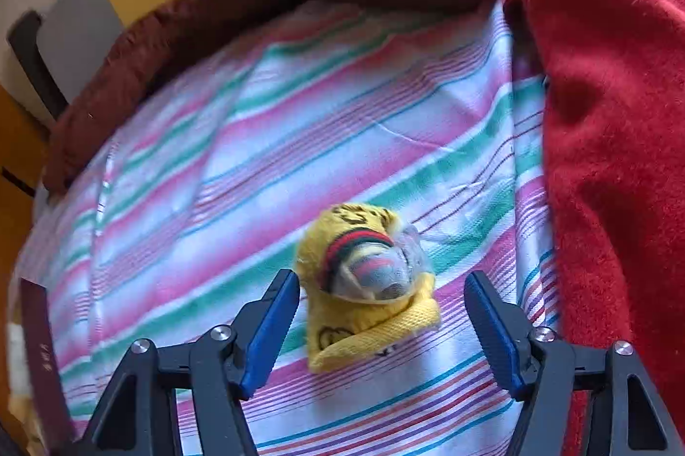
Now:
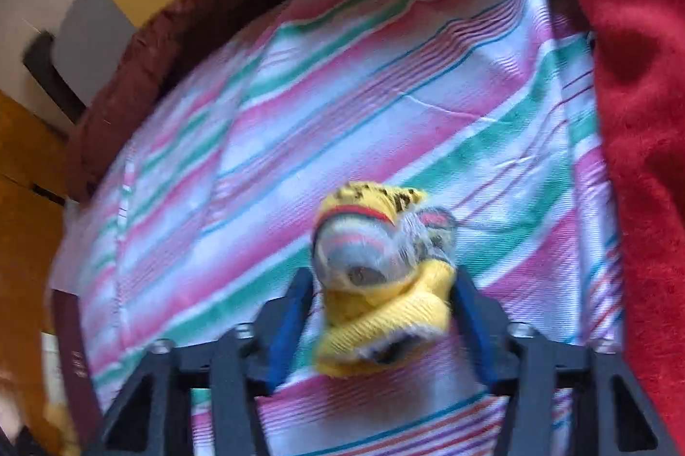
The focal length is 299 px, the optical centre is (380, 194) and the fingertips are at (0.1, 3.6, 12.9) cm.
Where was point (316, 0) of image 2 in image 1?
[305, 25]
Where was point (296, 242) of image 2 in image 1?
[275, 245]
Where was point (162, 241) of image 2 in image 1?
[142, 239]
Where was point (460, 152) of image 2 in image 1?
[420, 176]
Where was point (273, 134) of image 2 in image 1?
[257, 146]
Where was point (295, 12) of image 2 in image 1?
[284, 35]
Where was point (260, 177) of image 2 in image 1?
[243, 185]
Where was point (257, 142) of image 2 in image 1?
[242, 153]
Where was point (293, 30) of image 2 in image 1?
[281, 51]
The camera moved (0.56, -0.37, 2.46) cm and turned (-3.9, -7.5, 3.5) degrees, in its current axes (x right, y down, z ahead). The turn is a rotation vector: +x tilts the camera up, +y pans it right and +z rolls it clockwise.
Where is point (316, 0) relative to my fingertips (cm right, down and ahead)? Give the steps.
Same point in image 1: (305, 25)
Lens distortion: too large to triangulate
Depth ≈ 23.3 cm
Right of the camera ≈ -6.0 cm
Down from the camera ≈ -18.3 cm
From the fingertips = (right, down, depth) - fingertips = (-6.0, -18.3, 23.3) - (0.1, 3.6, 12.9) = (-6.1, -21.9, 10.4) cm
Would the fingertips close on that exact spot? no
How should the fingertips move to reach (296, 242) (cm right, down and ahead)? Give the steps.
Same point in image 1: (275, 245)
Lens distortion: too large to triangulate
Depth ≈ 15.3 cm
Right of the camera ≈ -4.5 cm
Down from the camera ≈ 2.5 cm
From the fingertips = (right, down, depth) - fingertips = (-4.5, 2.5, 15.3) - (0.1, 3.6, 12.9) = (-4.6, -1.1, 2.4) cm
Would the fingertips close on that exact spot? no
